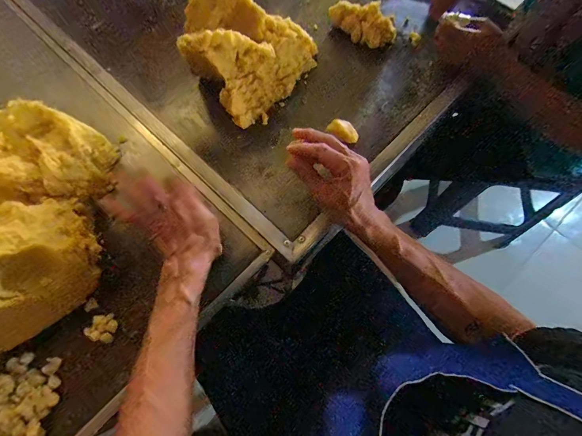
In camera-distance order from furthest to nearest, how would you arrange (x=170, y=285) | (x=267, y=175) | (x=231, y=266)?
(x=267, y=175), (x=231, y=266), (x=170, y=285)

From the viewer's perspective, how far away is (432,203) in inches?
43.83

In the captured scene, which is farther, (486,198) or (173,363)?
(486,198)

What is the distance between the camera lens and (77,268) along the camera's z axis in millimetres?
398

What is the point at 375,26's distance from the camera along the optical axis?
53.1 cm

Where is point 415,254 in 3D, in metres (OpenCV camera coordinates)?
(0.164, 0.049, 0.414)

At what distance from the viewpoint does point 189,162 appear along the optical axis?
0.49 metres

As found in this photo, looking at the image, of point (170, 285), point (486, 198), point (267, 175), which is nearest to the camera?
point (170, 285)

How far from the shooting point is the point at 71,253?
0.39m

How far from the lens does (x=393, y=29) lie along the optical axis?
1.778 feet

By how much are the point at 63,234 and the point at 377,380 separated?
0.43 meters

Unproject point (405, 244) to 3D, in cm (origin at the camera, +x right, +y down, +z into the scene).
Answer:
(15.0, 3.5, 41.5)

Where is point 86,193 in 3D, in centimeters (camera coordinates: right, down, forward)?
(-29.3, -3.5, 45.0)

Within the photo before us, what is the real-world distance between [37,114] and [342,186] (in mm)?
438

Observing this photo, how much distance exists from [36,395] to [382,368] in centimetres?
42.1

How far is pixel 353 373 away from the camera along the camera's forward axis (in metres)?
0.39

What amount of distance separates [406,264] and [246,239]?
0.22m

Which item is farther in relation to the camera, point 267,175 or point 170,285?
point 267,175

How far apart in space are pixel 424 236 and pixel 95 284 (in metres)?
1.14

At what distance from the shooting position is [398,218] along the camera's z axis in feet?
3.99

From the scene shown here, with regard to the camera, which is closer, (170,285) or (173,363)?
(173,363)

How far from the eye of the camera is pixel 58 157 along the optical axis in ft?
1.44

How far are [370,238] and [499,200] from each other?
0.87 meters
